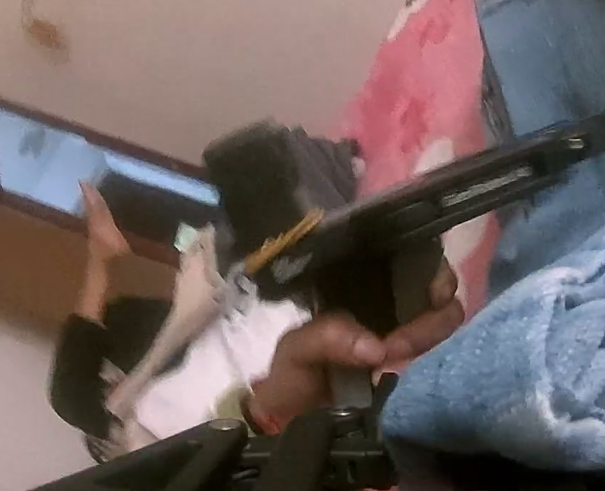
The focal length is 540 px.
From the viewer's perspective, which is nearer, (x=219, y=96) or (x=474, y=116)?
(x=474, y=116)

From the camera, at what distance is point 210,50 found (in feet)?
6.10

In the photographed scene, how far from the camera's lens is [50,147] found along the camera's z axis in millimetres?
2421

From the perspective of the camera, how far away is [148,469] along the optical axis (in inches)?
3.03

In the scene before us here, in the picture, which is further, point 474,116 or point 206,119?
point 206,119

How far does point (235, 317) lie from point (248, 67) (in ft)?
4.64

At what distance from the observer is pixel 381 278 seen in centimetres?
22.9

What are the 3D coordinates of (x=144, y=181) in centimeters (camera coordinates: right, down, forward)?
(-74.8, -30.1, 245.0)

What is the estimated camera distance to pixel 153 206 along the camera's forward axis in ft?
8.45

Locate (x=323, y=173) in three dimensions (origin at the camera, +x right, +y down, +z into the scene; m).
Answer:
(0.029, -0.105, 0.778)

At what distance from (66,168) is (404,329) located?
8.580 feet

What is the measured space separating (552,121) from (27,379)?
2467 millimetres

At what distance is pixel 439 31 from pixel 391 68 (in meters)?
0.17

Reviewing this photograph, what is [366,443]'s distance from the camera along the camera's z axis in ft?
0.30

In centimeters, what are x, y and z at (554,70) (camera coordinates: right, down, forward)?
(15.5, -11.4, 30.3)

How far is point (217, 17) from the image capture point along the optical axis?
176.1 centimetres

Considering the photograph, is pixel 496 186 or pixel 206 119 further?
pixel 206 119

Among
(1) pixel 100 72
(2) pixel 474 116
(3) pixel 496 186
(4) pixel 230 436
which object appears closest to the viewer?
(4) pixel 230 436

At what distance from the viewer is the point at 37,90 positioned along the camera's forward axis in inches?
80.97

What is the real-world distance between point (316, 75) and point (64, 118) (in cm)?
113.1

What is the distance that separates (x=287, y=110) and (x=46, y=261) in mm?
1458

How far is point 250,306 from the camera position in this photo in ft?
2.32

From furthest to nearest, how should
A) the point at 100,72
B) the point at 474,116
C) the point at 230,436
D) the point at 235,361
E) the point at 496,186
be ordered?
the point at 100,72 → the point at 235,361 → the point at 474,116 → the point at 496,186 → the point at 230,436
